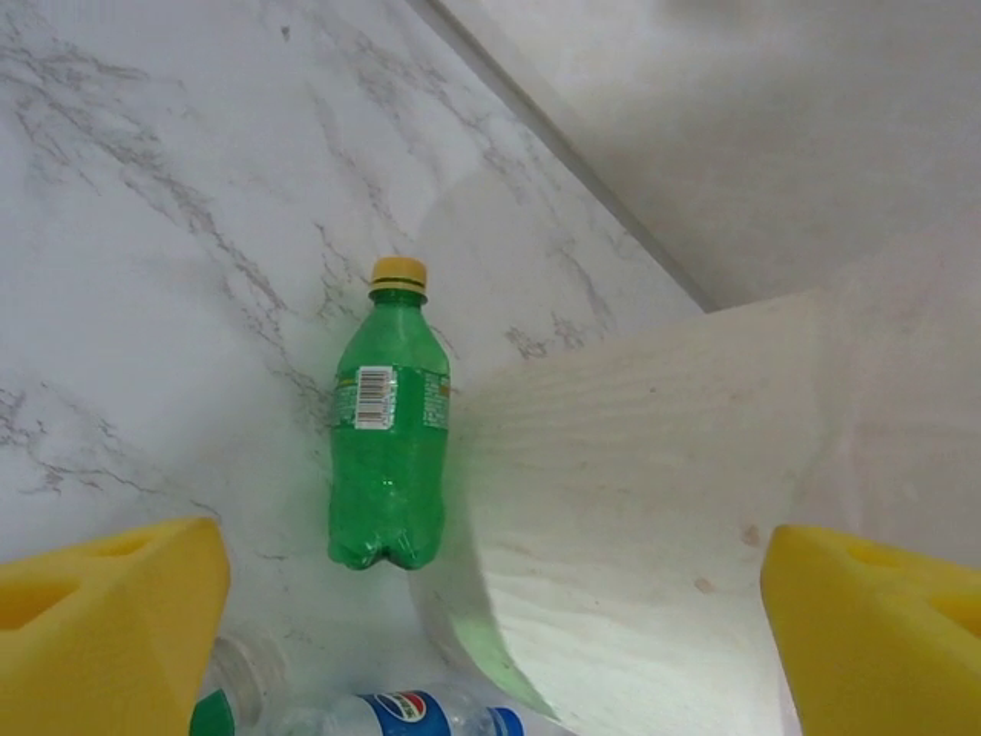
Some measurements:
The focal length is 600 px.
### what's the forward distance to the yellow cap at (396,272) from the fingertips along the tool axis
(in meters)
0.236 m

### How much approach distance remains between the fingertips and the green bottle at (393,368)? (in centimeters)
18.9 cm

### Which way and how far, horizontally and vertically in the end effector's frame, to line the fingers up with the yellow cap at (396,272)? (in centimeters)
left 5.5 cm, down 4.3 cm

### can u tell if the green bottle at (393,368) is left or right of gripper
left

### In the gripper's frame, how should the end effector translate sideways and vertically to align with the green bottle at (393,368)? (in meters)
left 0.051 m, down 0.075 m

